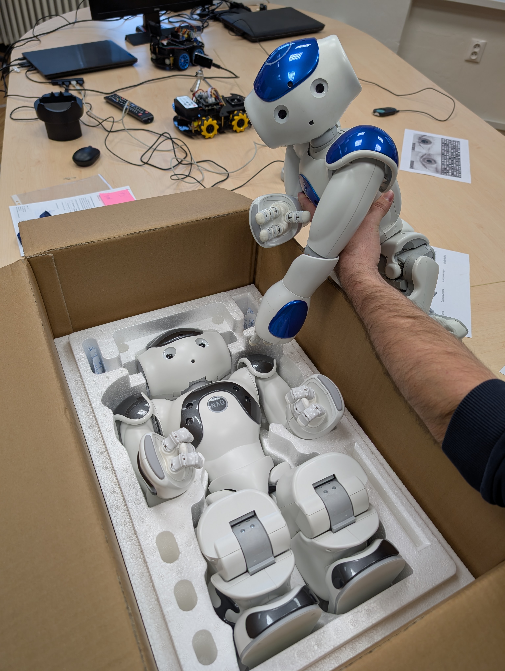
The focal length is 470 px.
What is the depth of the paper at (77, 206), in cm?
113.6
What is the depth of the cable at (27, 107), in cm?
148.3
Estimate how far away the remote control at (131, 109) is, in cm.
154.4
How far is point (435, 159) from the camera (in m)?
1.486
